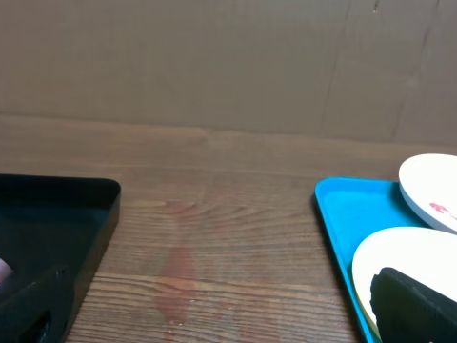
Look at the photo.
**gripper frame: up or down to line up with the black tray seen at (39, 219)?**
The gripper should go down.

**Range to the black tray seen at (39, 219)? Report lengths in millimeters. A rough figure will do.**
It's roughly 355 mm from the lens.

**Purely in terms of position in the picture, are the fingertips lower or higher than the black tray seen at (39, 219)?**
In the picture, the fingertips appear lower than the black tray seen at (39, 219).

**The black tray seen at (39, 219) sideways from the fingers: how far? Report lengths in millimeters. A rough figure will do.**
Close to 212 mm left.

